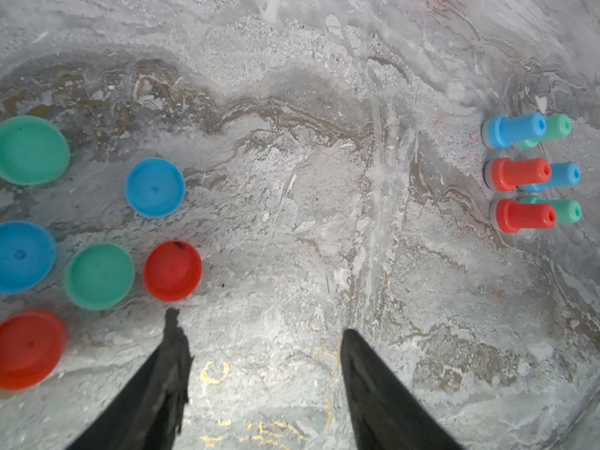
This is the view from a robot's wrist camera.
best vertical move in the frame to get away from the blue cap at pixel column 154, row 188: down
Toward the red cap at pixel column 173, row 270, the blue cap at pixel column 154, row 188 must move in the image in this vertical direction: down.
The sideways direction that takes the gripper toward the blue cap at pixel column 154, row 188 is left.
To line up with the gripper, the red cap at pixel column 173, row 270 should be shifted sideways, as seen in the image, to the right.
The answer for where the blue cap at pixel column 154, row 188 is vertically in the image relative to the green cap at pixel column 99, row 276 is up.
